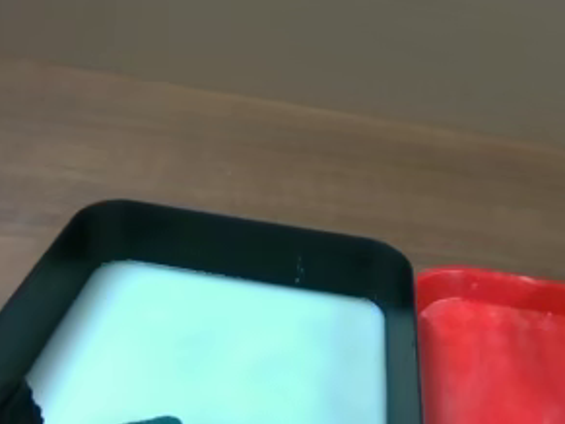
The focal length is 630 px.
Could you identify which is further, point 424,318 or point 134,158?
point 134,158

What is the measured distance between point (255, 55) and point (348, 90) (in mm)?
95

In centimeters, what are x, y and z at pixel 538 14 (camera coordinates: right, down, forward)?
(23.2, -17.9, 54.0)

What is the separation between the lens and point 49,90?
0.58 metres

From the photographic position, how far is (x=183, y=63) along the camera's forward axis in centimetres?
61.3

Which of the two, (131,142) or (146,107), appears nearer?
(131,142)

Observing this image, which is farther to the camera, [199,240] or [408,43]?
[408,43]

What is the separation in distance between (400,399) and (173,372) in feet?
0.36

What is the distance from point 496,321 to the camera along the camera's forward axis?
369 millimetres

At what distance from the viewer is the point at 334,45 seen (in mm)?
583

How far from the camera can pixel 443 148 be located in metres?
0.57

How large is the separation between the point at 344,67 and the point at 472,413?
0.37m

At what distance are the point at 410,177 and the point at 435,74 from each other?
13.1cm

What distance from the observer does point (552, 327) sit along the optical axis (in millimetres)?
369

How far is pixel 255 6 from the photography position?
573 millimetres

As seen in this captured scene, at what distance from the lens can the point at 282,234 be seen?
36.3cm

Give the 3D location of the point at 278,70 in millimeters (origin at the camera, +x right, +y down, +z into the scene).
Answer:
(-2, -135, 604)
